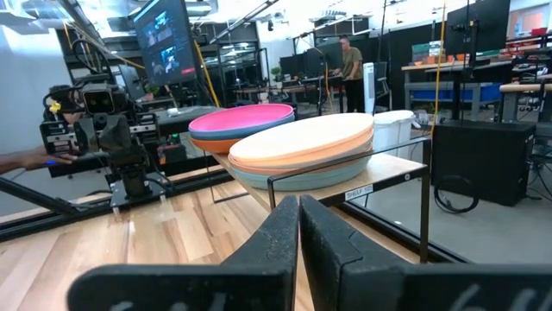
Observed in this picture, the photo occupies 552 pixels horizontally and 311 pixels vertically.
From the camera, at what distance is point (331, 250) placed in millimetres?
66

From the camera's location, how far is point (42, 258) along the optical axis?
50.6 centimetres

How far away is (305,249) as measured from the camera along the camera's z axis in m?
0.092

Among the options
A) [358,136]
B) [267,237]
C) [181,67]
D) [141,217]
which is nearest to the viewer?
[267,237]

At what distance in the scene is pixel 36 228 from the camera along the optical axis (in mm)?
609

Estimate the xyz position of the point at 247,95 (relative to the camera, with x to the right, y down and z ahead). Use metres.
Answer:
(-0.496, -1.078, 4.953)

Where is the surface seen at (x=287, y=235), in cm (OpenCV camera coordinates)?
(0.3, 2.0, 7.2)

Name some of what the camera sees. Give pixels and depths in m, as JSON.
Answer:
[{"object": "person", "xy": [350, 56], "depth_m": 3.753}]

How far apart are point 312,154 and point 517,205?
238.4cm

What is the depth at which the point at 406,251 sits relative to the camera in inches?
16.00

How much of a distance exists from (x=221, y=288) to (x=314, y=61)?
3.948m

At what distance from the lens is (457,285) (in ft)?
0.117

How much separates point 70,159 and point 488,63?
2.807m

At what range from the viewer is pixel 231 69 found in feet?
16.023

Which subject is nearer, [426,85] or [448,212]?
[448,212]

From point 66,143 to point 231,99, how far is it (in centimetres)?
463.7

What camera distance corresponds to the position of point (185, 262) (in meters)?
0.447

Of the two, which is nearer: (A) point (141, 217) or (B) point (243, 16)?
(A) point (141, 217)
